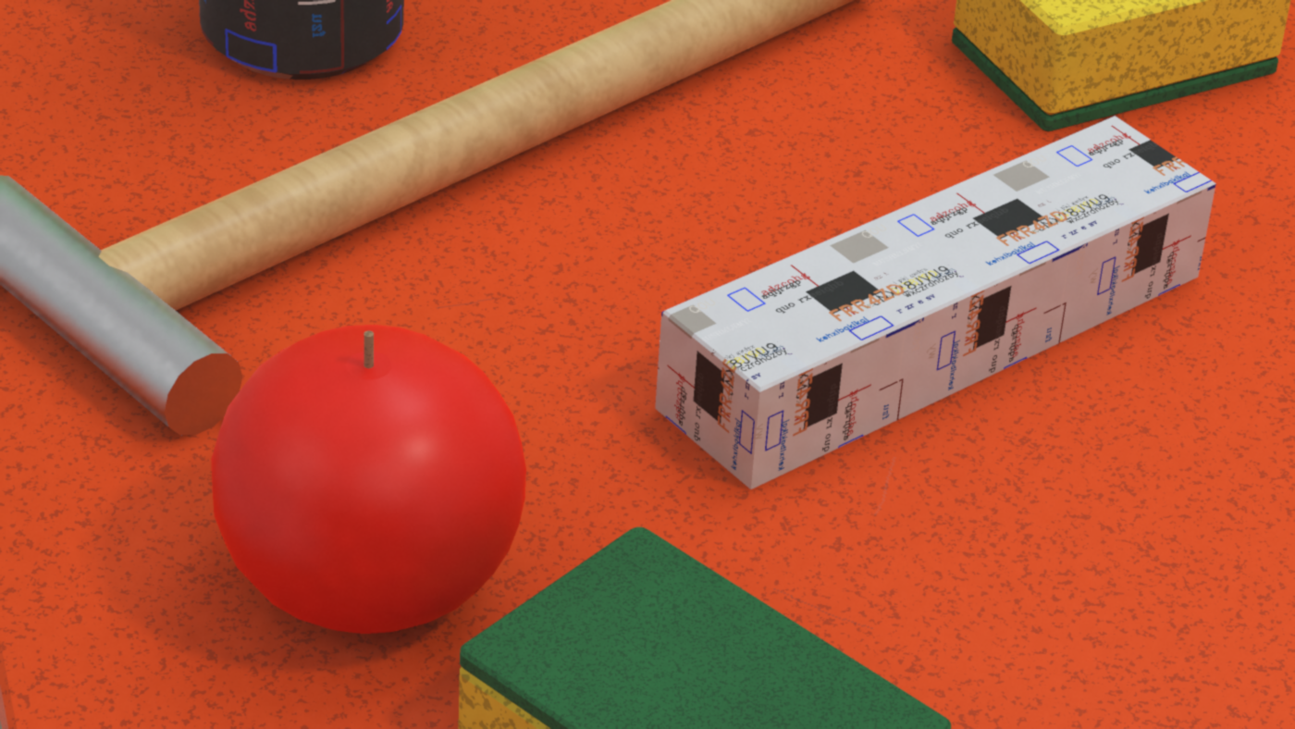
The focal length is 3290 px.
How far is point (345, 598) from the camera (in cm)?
83.3
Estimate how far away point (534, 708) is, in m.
0.810
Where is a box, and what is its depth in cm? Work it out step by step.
Position in the image: (929, 299)
Edges: (897, 210), (973, 383)
Size in the image = √((973 - 897)² + (383 - 210)²) = 189 px
True size ≈ 5.6 cm
Distance from the camera = focal length · true size / size in the image = 3290 · 5.6 / 189 = 97.5 cm
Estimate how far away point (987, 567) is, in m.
0.903
